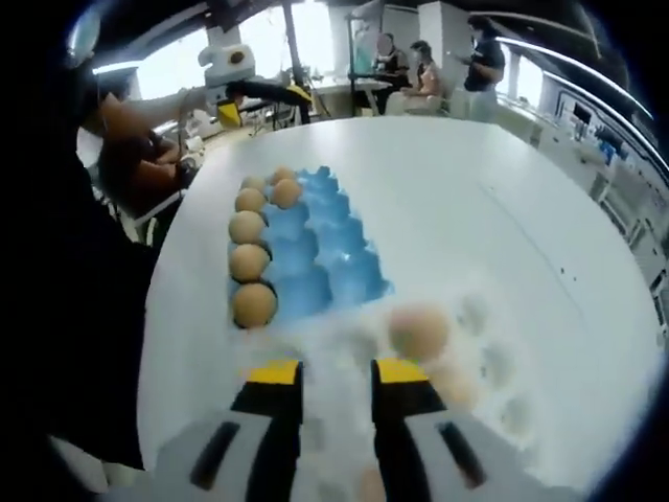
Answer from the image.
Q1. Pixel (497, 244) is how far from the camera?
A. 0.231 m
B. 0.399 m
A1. A. 0.231 m

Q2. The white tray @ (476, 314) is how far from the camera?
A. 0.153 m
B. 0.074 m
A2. A. 0.153 m

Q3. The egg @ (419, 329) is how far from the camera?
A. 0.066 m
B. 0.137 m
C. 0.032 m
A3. B. 0.137 m

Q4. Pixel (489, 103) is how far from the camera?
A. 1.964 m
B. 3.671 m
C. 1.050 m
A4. C. 1.050 m

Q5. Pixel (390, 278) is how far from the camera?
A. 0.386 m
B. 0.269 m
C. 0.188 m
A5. C. 0.188 m

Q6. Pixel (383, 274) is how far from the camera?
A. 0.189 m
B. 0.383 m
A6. A. 0.189 m

